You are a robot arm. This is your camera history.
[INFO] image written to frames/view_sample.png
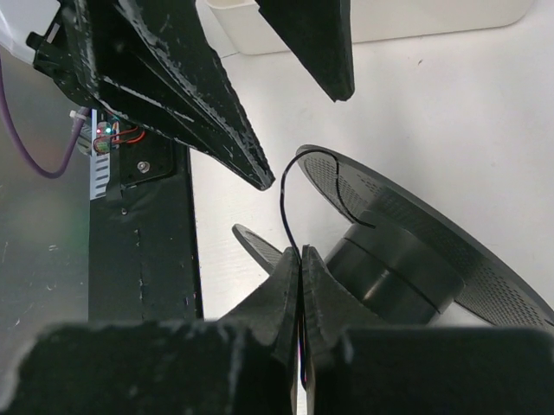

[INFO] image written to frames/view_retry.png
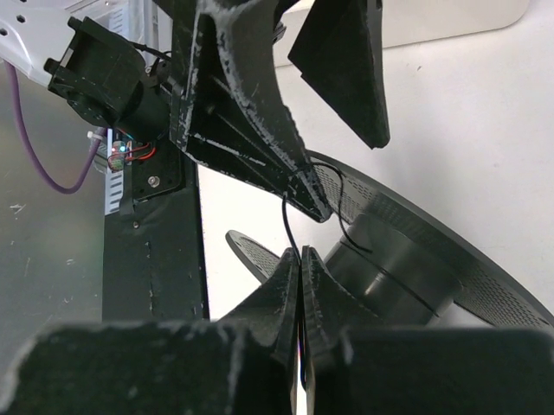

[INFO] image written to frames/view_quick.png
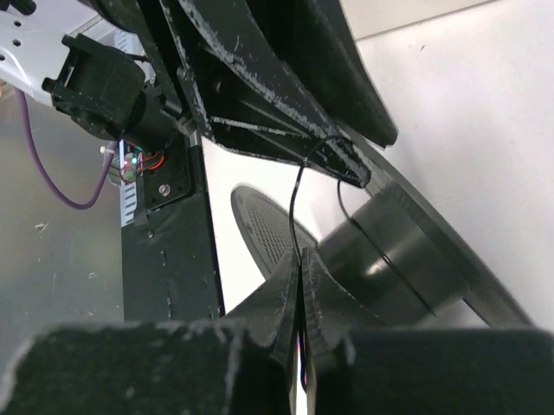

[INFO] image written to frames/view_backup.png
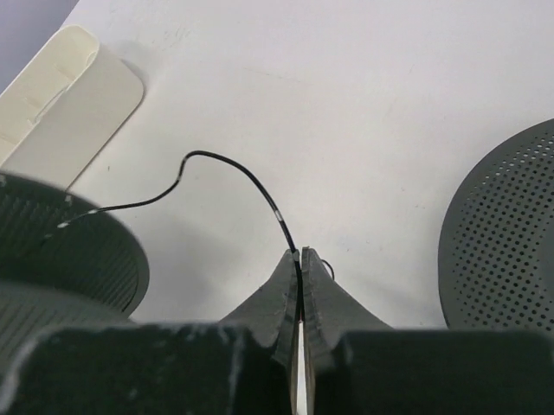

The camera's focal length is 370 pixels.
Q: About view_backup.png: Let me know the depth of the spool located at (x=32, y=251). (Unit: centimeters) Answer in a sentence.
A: By my estimate, the spool located at (x=32, y=251) is 19.7 cm from the camera.
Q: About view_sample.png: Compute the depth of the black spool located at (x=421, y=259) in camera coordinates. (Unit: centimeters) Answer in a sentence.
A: By my estimate, the black spool located at (x=421, y=259) is 19.4 cm from the camera.
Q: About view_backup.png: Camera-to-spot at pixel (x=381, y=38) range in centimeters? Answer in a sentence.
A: The distance between the lens and the spot at pixel (x=381, y=38) is 37.9 cm.
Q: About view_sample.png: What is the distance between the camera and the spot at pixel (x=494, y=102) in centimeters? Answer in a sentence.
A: Looking through the camera, the spot at pixel (x=494, y=102) is about 35.2 cm away.
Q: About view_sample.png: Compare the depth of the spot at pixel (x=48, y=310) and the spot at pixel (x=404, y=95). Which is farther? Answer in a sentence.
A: Given the spot at pixel (x=48, y=310) and the spot at pixel (x=404, y=95), the farther one from the lens is the spot at pixel (x=48, y=310).
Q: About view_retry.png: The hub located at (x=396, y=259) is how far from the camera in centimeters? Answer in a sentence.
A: The hub located at (x=396, y=259) has a depth from the camera of 19.8 cm.
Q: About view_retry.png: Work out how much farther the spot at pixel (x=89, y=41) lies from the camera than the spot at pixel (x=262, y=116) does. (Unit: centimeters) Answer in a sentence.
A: Along the optical axis, the spot at pixel (x=89, y=41) is offset behind the spot at pixel (x=262, y=116) by 23.7 cm.
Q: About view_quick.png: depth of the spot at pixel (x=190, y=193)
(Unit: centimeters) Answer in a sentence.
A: Measured from the camera, the spot at pixel (x=190, y=193) is 45.0 cm away.
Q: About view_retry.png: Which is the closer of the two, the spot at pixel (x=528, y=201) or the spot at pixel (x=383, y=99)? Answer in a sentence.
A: For the spot at pixel (x=528, y=201) versus the spot at pixel (x=383, y=99), closer to the camera is the spot at pixel (x=383, y=99).
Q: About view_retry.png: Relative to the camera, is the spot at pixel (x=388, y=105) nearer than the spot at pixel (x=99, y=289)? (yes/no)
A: Yes.
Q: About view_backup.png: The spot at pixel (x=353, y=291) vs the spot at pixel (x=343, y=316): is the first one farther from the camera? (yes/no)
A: Yes.
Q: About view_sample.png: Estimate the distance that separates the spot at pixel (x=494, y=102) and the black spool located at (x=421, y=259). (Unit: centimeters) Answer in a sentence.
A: The distance separating the spot at pixel (x=494, y=102) and the black spool located at (x=421, y=259) is roughly 24.8 cm.
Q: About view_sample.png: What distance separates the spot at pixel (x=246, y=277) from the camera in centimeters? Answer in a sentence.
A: The spot at pixel (x=246, y=277) appears at a camera distance of 38.0 cm.
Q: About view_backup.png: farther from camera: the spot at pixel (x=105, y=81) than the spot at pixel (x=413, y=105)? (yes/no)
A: Yes.
